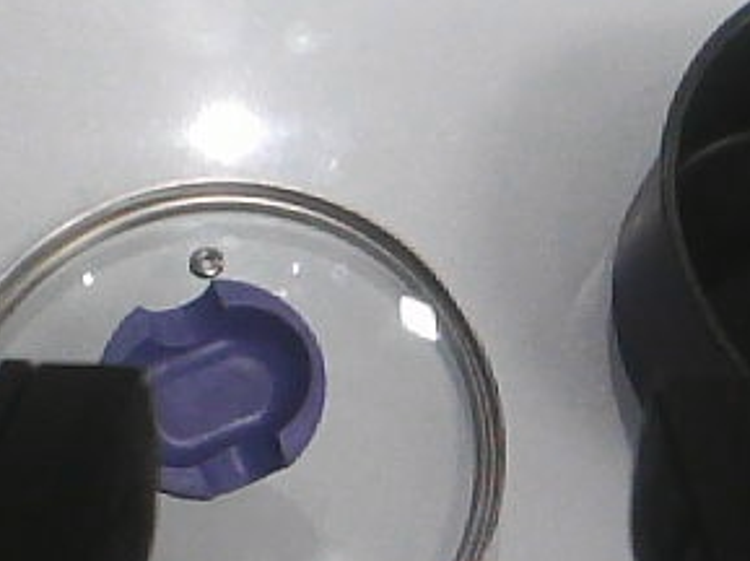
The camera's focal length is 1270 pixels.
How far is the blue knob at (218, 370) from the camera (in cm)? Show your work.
Physical span ≈ 5.3 cm
Opposite edges: (186, 301), (267, 475)
Span in the image = √((267 − 186)² + (475 − 301)²) = 192 px
Depth = focal length × physical span ÷ span in the image = 1270 × 5.3 ÷ 192 = 35.1 cm
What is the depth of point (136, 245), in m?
0.42
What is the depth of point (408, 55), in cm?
46.4
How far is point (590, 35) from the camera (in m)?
0.48
